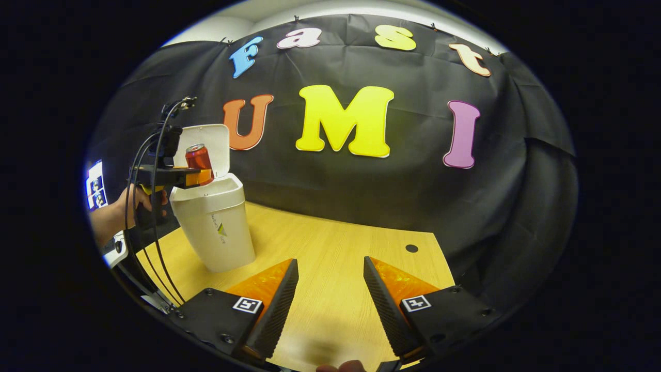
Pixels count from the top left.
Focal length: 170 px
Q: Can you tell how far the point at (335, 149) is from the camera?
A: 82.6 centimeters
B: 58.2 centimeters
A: B: 58.2 centimeters
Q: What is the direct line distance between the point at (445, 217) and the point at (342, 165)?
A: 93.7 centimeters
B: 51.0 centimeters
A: B: 51.0 centimeters
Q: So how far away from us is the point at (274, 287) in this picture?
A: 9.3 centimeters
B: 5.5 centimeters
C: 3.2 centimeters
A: A: 9.3 centimeters
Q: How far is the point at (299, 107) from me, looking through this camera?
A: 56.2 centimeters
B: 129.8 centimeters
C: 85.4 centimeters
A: A: 56.2 centimeters
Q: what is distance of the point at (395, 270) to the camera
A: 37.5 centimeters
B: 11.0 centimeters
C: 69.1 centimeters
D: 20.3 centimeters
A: B: 11.0 centimeters
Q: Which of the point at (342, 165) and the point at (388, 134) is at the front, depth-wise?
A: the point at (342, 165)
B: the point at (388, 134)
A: B: the point at (388, 134)
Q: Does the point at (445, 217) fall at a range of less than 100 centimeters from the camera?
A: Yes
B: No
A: A: Yes
